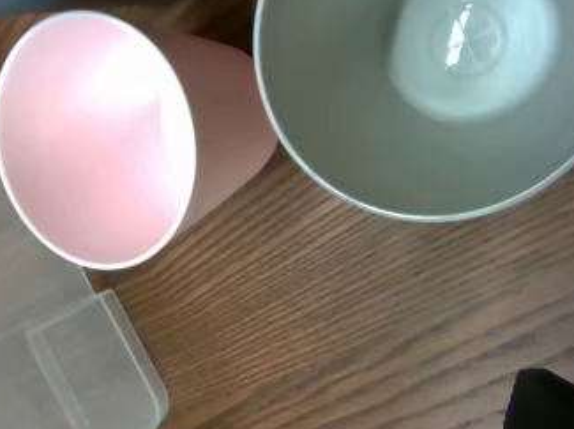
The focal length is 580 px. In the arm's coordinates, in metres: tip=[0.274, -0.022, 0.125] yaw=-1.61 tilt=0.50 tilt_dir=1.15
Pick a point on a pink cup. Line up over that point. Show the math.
Pink cup: at (133, 131)
Going straight down, the gripper lands at: (395, 208)
Error right in the image: about -0.092 m
Error up in the image: about 0.026 m
Image right, in the arm's axes = (cos(yaw), sin(yaw)) = (cos(-1.61), sin(-1.61)) = (-0.039, -0.999)
Image up, in the arm's axes = (-sin(yaw), cos(yaw)) = (0.999, -0.039)
Move = error right * image right + error up * image up = -0.092 * (-0.039, -0.999) + 0.026 * (0.999, -0.039) = (0.030, 0.091) m
Goal = tip + move = (0.274, -0.022) + (0.030, 0.091) = (0.304, 0.069) m
Distance to move = sqrt(0.030^2 + 0.091^2) = 0.096 m
Already lined up (within 0.02 m)? 0.096 >= 0.02, so no
